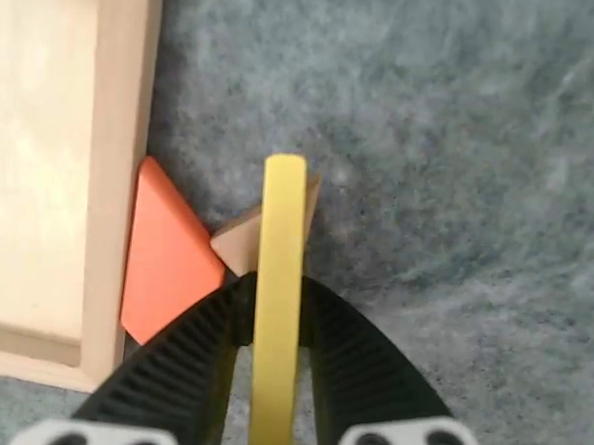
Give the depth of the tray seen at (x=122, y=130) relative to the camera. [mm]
101
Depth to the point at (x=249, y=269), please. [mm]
123
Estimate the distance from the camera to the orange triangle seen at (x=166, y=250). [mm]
117
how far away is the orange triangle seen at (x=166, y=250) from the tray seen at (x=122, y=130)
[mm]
33
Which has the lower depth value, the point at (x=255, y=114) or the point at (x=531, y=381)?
point at (x=255, y=114)
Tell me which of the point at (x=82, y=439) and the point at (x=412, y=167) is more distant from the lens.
point at (x=412, y=167)
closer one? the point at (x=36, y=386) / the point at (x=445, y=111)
point at (x=445, y=111)
